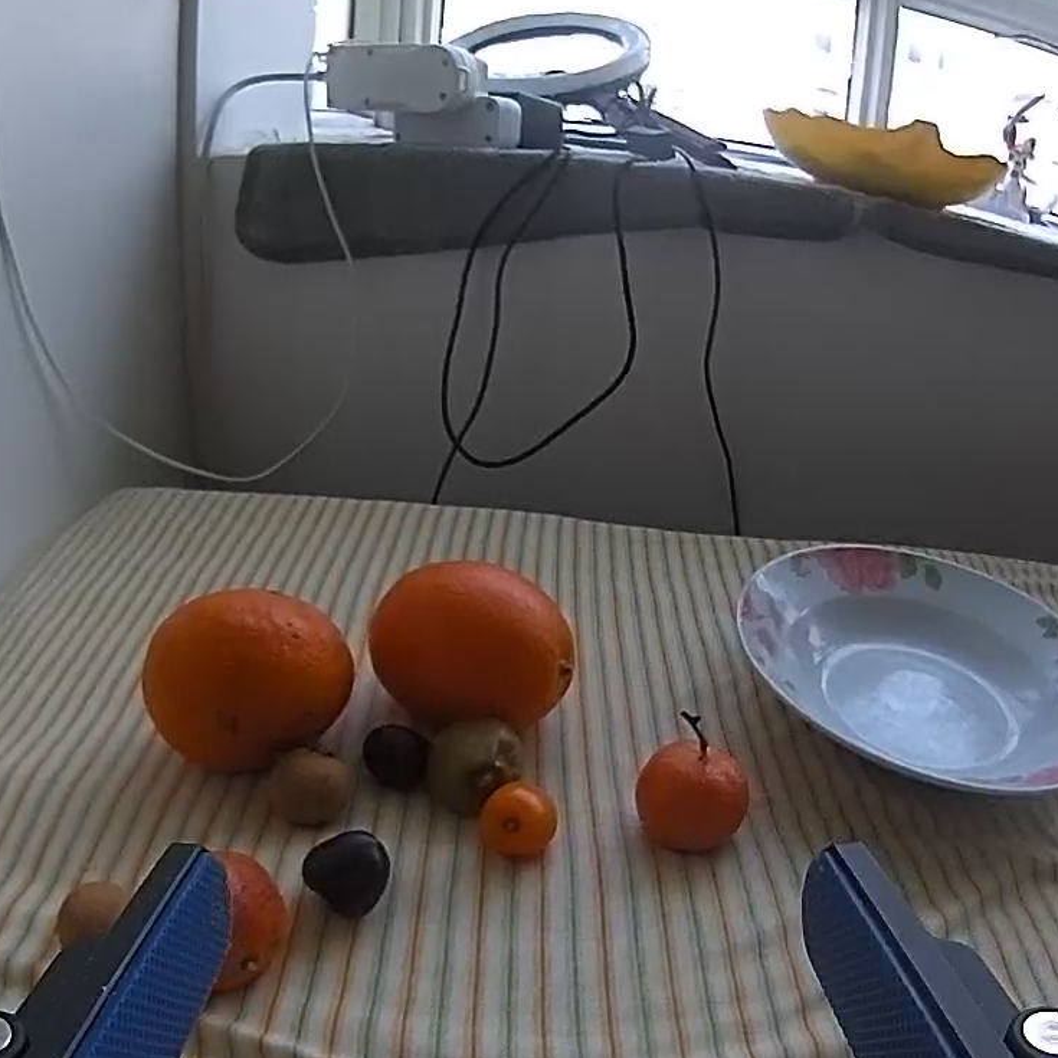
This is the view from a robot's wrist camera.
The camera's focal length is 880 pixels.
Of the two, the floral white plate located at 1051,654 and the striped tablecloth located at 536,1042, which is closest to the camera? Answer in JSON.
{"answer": "striped tablecloth"}

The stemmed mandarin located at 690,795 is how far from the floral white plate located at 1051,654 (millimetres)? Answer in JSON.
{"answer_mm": 215}

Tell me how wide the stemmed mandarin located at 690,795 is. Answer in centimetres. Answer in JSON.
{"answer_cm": 3.7}

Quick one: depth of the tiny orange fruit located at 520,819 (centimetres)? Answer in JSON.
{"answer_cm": 26.7}

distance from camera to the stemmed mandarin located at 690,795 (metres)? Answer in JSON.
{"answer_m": 0.272}

